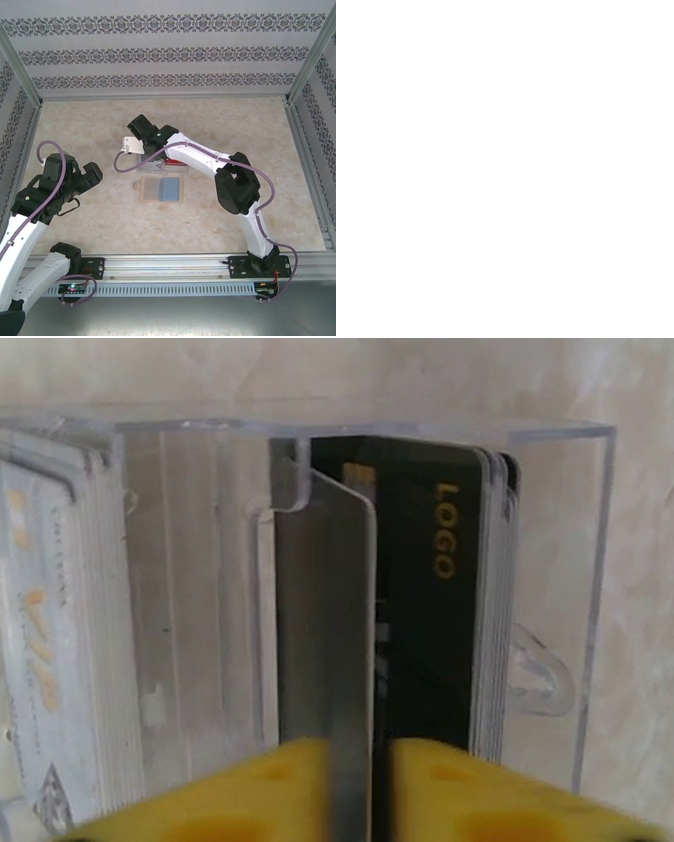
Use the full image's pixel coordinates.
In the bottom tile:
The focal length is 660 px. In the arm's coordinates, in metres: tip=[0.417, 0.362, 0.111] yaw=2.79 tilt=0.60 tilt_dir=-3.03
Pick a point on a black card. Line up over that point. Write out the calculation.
Black card: at (442, 600)
Spot straight below the gripper: (254, 673)
Gap right in the picture ≈ 0.019 m
Gap up in the picture ≈ 0.022 m
Picture right, in the arm's axes = (cos(yaw), sin(yaw)) = (cos(2.79), sin(2.79)) = (-0.939, 0.344)
Picture up, in the arm's axes = (-sin(yaw), cos(yaw)) = (-0.344, -0.939)
Move = gap right * picture right + gap up * picture up = 0.019 * (-0.939, 0.344) + 0.022 * (-0.344, -0.939) = (-0.025, -0.014) m
New position = tip + move = (0.417, 0.362) + (-0.025, -0.014) = (0.392, 0.348) m
Distance to move = sqrt((-0.025)^2 + (-0.014)^2) = 0.029 m
Lined up before moving (within 0.02 m)? 0.029 >= 0.02, so no
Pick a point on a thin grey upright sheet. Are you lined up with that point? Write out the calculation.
Thin grey upright sheet: at (327, 619)
Spot straight below the gripper: (254, 673)
Gap right in the picture ≈ 0.006 m
Gap up in the picture ≈ 0.016 m
Picture right, in the arm's axes = (cos(yaw), sin(yaw)) = (cos(2.79), sin(2.79)) = (-0.939, 0.344)
Picture up, in the arm's axes = (-sin(yaw), cos(yaw)) = (-0.344, -0.939)
Move = gap right * picture right + gap up * picture up = 0.006 * (-0.939, 0.344) + 0.016 * (-0.344, -0.939) = (-0.011, -0.013) m
New position = tip + move = (0.417, 0.362) + (-0.011, -0.013) = (0.406, 0.349) m
Distance to move = sqrt((-0.011)^2 + (-0.013)^2) = 0.017 m
Lined up (within 0.02 m)? 0.017 < 0.02, so yes
